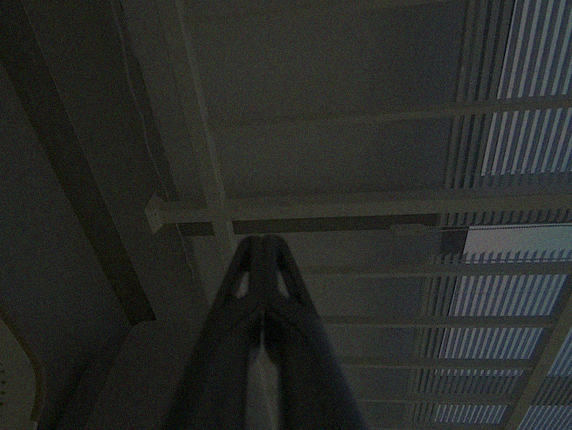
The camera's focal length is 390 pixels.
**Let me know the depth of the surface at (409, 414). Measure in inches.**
56.2

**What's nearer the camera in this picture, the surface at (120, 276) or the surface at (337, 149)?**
surface at (120, 276)

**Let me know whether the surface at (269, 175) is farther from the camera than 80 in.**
No

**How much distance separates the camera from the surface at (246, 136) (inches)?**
39.9

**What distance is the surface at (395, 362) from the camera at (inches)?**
48.0

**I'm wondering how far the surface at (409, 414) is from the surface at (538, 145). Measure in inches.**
40.9

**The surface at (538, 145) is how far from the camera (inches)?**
33.6

